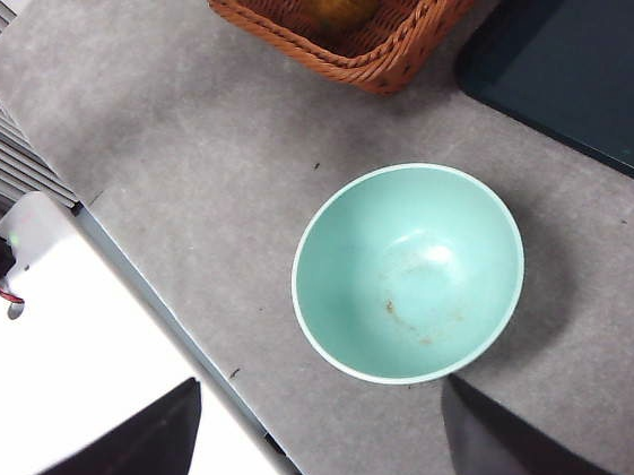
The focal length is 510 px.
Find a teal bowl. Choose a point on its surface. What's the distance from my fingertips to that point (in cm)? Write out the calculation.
Where the fingertips would meet: at (323, 392), depth ≈ 12.3 cm
Teal bowl: at (409, 260), depth ≈ 31.6 cm
Forward = object depth − fingertip depth = 31.6 − 12.3 = 19.3 cm
Right of the fingertips ≈ 5.5 cm
Down from the fingertips ≈ -3.5 cm
Straight-line distance = √(forward² + right² + down²) = √(19.3² + 5.5² + (-3.5)²) = 20.4 cm
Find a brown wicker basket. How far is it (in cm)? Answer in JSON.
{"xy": [380, 57], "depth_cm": 30.4}
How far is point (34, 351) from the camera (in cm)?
41.4
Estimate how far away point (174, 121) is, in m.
0.45
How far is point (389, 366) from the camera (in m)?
0.28
